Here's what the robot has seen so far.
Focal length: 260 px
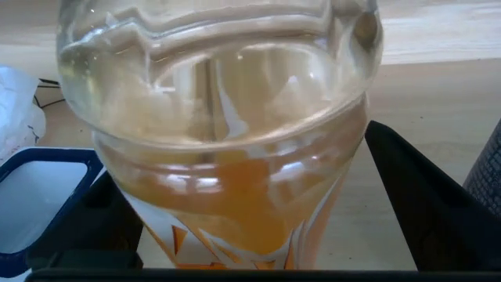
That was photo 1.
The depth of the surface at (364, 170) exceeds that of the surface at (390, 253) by 6.3 centimeters.
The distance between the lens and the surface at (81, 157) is 19.6 centimeters.
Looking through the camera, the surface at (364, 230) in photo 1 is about 19.9 centimeters away.
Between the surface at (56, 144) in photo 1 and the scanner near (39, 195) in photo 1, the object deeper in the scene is the surface at (56, 144) in photo 1.
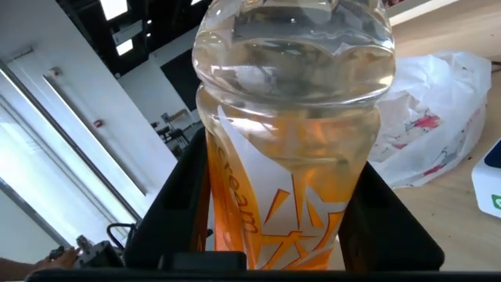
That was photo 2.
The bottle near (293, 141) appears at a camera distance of 7.5 centimeters.
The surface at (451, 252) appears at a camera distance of 26.4 centimeters.
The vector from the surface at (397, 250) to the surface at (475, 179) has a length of 27.0 centimeters.
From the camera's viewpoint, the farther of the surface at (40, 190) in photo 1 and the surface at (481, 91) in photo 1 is the surface at (481, 91) in photo 1.
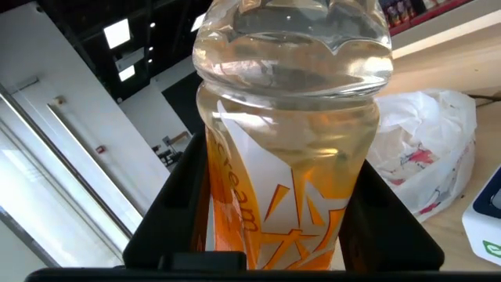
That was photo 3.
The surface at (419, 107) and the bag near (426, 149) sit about 8.6 centimeters from each other.
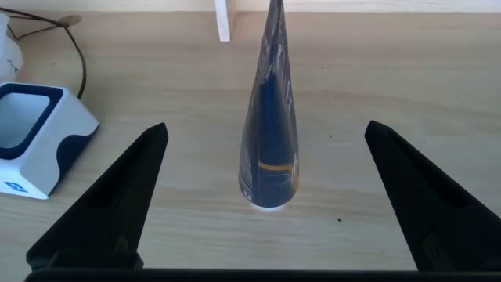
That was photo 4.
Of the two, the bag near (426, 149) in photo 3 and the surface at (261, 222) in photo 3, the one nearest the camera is the surface at (261, 222) in photo 3.
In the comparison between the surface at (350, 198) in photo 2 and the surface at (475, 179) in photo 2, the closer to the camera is the surface at (350, 198) in photo 2.
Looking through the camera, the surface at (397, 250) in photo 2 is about 6.7 centimeters away.
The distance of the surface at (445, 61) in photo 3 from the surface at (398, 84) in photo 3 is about 13.3 centimeters.
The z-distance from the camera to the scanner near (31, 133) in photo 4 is 25.8 centimeters.
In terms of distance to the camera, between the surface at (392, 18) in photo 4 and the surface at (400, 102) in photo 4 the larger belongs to the surface at (392, 18) in photo 4.
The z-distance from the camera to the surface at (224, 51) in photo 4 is 41.9 centimeters.
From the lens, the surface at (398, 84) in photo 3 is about 69.6 centimeters away.
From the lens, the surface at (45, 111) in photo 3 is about 240.8 centimeters away.
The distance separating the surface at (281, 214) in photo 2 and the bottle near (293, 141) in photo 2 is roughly 2.6 centimeters.
